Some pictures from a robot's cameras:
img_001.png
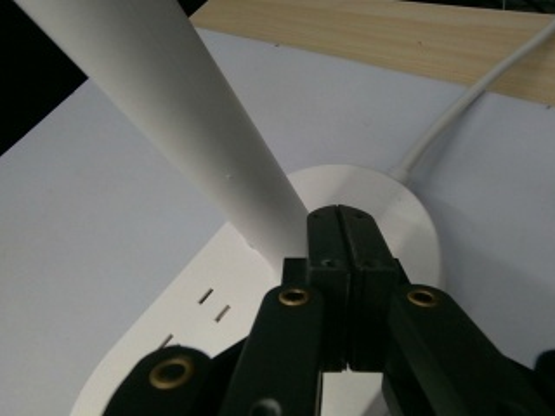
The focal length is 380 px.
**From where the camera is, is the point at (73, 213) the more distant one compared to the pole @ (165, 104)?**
Yes.

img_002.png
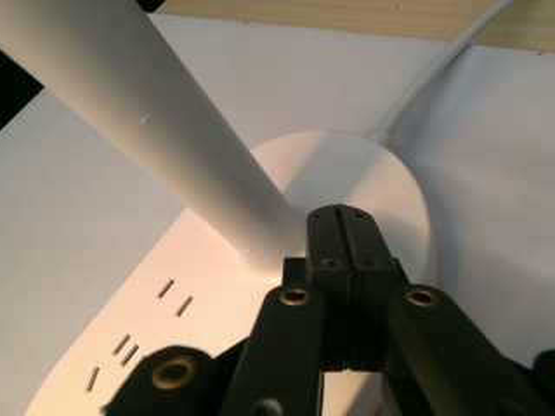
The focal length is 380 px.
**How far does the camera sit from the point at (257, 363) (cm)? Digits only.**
5.4

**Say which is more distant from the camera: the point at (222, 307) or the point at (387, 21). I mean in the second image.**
point at (387, 21)

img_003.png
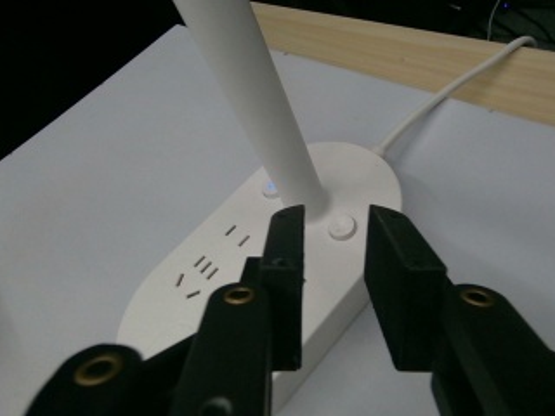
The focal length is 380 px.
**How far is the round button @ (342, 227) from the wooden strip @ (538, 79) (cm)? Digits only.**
20.7

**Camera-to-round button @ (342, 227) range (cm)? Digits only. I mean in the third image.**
18.9

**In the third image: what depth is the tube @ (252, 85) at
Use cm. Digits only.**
13.8

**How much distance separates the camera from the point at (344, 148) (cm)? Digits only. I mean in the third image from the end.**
21.7

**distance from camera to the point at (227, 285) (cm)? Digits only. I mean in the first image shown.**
16.0

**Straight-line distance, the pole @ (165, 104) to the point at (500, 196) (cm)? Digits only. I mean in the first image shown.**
15.2

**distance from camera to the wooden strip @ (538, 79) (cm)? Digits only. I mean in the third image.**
26.7

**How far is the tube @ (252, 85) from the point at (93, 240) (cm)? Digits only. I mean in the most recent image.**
22.3

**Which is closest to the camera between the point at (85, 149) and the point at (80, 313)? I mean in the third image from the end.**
point at (80, 313)

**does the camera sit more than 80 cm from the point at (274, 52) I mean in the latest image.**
No.

